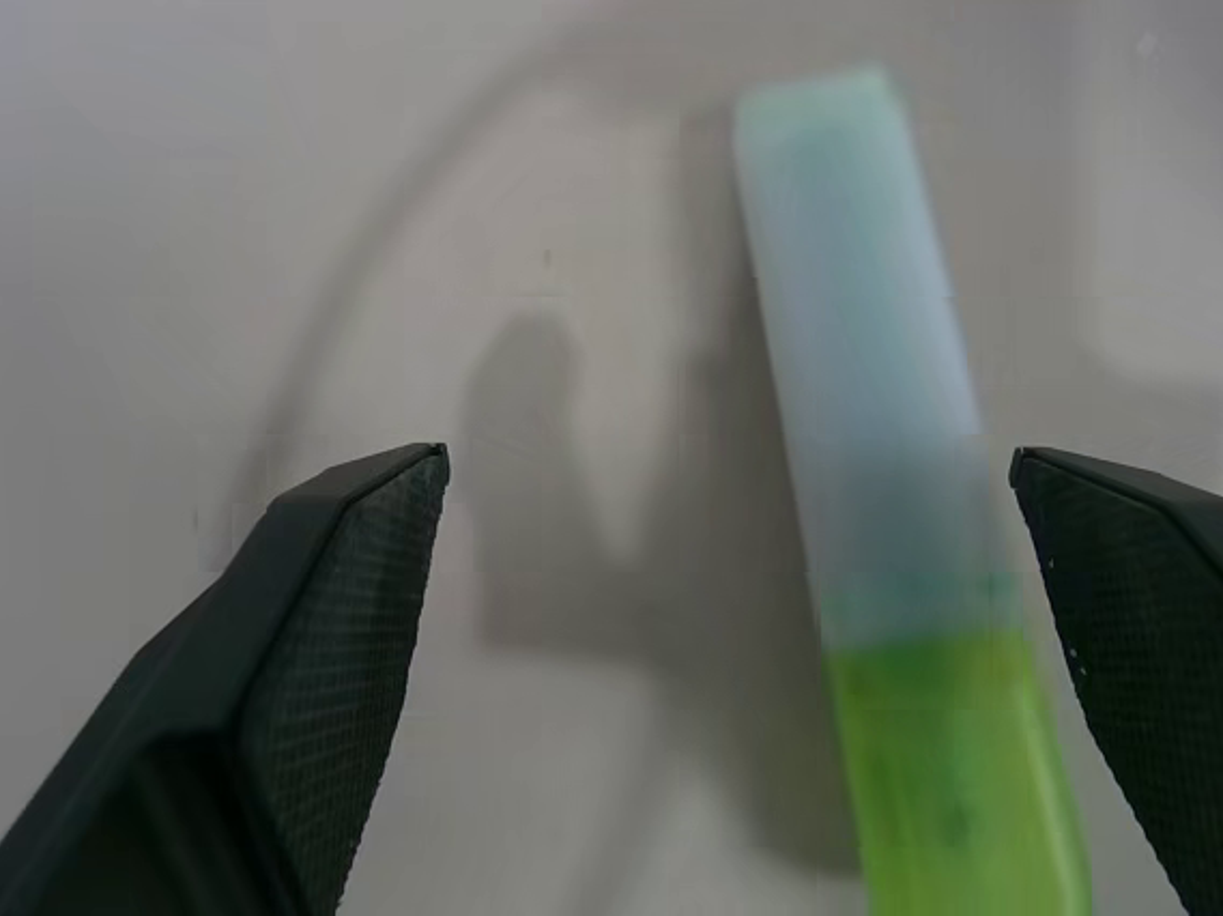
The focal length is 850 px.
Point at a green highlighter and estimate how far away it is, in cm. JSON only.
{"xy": [968, 828], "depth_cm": 9.5}
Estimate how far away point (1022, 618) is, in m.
0.105
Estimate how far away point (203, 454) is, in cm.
13.8
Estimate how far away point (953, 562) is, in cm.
10.3
